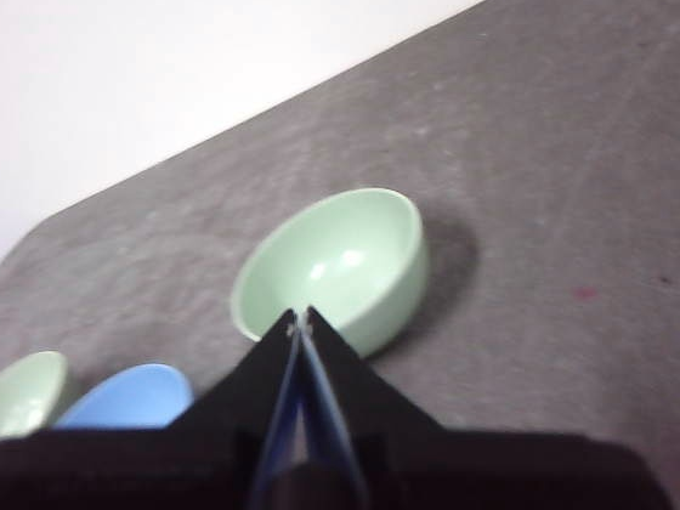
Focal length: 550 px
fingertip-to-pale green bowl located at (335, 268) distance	28 cm
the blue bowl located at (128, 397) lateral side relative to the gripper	left
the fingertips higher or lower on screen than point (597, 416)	higher
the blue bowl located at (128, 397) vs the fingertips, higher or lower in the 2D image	lower
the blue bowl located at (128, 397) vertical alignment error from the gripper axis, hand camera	down 18 cm
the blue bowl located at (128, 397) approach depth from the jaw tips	19 cm
